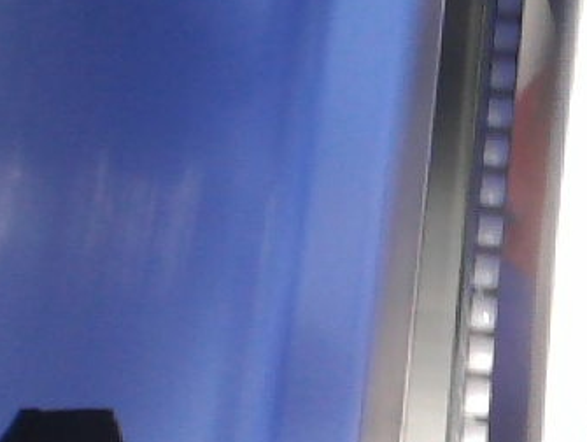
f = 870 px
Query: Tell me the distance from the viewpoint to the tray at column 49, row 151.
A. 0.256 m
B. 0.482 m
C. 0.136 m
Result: A
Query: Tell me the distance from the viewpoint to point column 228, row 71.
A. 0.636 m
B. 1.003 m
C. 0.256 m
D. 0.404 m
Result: C
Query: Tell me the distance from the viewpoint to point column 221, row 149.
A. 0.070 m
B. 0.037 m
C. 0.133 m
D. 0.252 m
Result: D
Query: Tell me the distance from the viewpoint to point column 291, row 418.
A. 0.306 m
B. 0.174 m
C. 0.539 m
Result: B
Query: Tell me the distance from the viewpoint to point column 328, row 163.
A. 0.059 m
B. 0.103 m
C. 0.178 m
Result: C
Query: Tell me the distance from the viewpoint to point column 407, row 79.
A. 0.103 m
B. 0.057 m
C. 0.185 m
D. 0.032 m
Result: C
